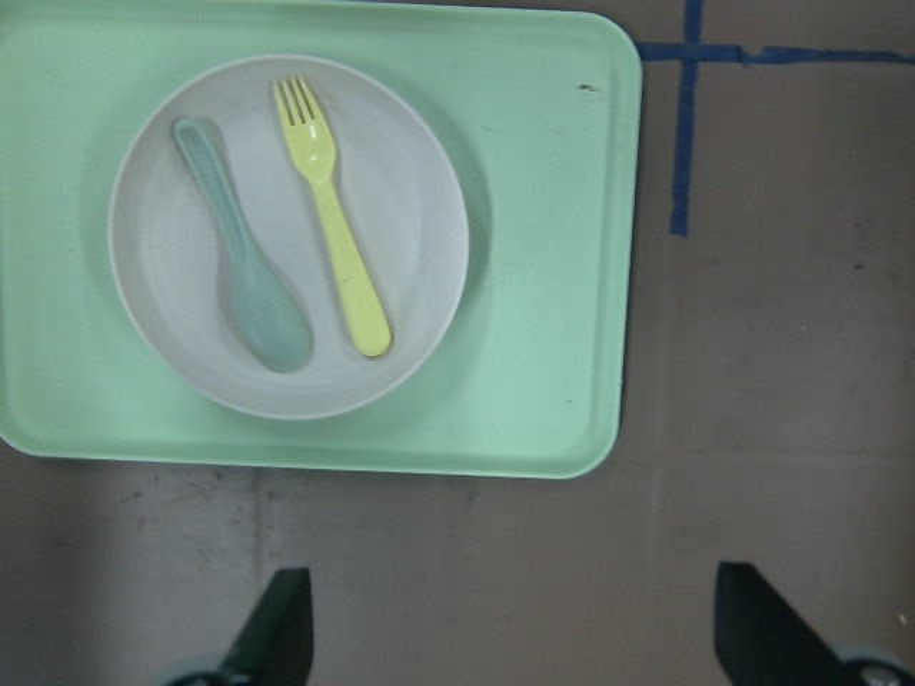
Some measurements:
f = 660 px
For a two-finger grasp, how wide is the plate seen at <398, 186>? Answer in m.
0.200 m.
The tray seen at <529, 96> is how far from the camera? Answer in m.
0.380 m.
